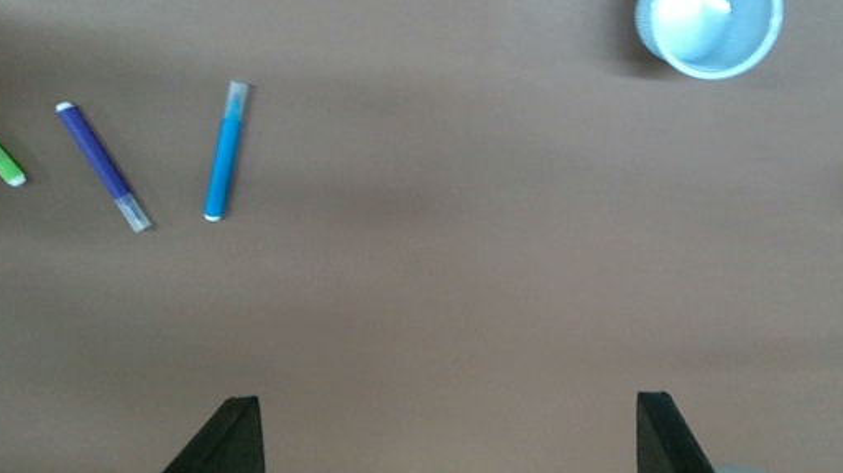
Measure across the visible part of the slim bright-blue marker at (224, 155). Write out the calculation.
True size ≈ 12.8 cm
Endpoints: (212, 220), (239, 83)
Size in pixels = sqrt((239 - 212)^2 + (220 - 83)^2) = 140 px
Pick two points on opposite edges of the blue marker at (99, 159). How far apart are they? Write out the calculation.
True size ≈ 13.2 cm
Endpoints: (61, 101), (144, 228)
Size in pixels = sqrt((144 - 61)^2 + (228 - 101)^2) = 152 px
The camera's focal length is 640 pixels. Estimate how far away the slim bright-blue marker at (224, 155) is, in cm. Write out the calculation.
Distance = focal length * true size / size in pixels = 640 * 12.8 / 140 = 58.5 cm
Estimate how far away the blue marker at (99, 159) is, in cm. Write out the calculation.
Distance = focal length * true size / size in pixels = 640 * 13.2 / 152 = 55.6 cm
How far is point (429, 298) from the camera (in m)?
0.602
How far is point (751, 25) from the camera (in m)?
0.477
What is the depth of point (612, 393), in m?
0.618
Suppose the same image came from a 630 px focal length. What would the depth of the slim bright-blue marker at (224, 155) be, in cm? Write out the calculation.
Distance = focal length * true size / size in pixels = 630 * 12.8 / 140 = 57.6 cm
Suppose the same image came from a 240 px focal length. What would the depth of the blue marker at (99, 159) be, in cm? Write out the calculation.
Distance = focal length * true size / size in pixels = 240 * 13.2 / 152 = 20.8 cm
